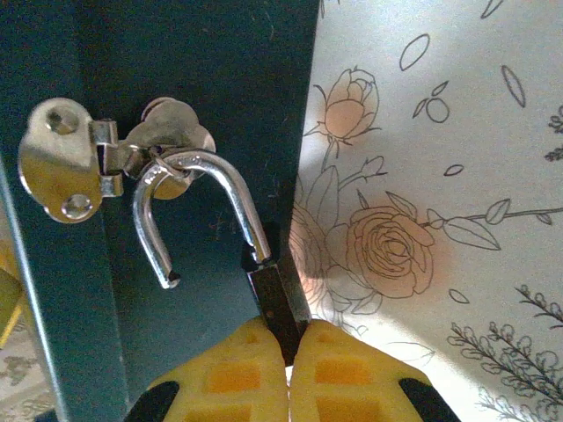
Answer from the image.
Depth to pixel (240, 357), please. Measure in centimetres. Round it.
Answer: ~7 cm
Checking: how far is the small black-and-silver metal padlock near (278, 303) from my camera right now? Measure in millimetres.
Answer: ~85 mm
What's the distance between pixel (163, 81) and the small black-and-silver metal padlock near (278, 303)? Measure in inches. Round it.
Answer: ~2 in
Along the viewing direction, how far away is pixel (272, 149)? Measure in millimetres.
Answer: ~100 mm
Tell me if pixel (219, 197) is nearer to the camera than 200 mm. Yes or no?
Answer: yes
